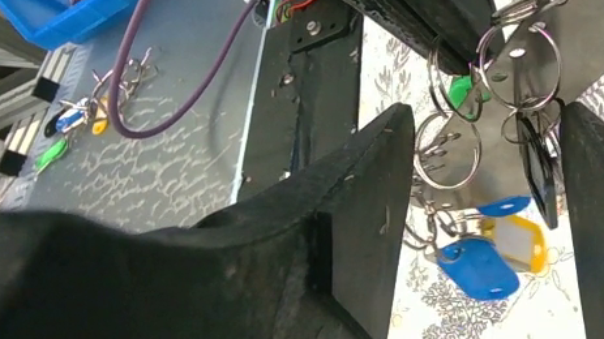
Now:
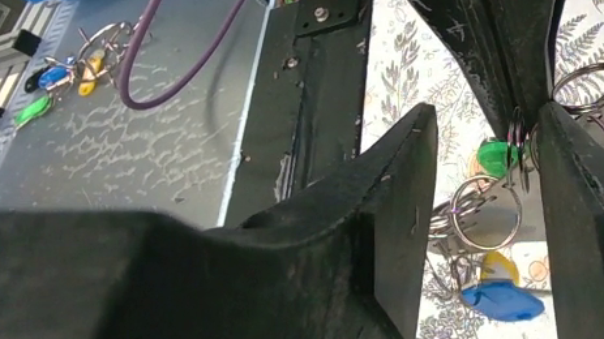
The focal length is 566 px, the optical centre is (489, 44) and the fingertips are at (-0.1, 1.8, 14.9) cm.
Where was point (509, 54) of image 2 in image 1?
out of view
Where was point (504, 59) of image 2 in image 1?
out of view
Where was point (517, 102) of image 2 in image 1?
[433, 30]
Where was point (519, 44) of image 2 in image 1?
out of view
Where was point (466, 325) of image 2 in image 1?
[469, 330]
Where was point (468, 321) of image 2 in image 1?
[471, 326]
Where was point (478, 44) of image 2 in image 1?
out of view
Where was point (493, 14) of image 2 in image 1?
out of view
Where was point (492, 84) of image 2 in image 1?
[395, 15]
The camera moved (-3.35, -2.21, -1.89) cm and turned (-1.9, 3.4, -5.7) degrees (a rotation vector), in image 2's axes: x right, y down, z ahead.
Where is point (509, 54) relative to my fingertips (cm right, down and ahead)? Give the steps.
Same point in image 1: out of view, so can't triangulate
Estimated depth ≈ 13.8 cm
Right of the camera = (x - centre x) * depth / focal length = (509 - 489) * 13.8 / 566 = 0.5 cm
Down from the camera = (y - centre y) * depth / focal length = (54 - 44) * 13.8 / 566 = 0.2 cm
Offset = (right, down, depth) - fingertips = (0.5, 0.2, 13.8) - (-0.1, 1.8, 14.9) = (0.6, -1.6, -1.1) cm
If I closed now, would that point be between the fingertips? no
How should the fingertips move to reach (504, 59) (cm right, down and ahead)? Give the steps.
Same point in image 1: out of view, so can't triangulate
Estimated depth ≈ 14.0 cm
Right of the camera = (x - centre x) * depth / focal length = (504 - 489) * 14.0 / 566 = 0.4 cm
Down from the camera = (y - centre y) * depth / focal length = (59 - 44) * 14.0 / 566 = 0.4 cm
Offset = (right, down, depth) - fingertips = (0.4, 0.4, 14.0) - (-0.1, 1.8, 14.9) = (0.5, -1.4, -0.9) cm
If I closed now, would that point be between the fingertips? maybe
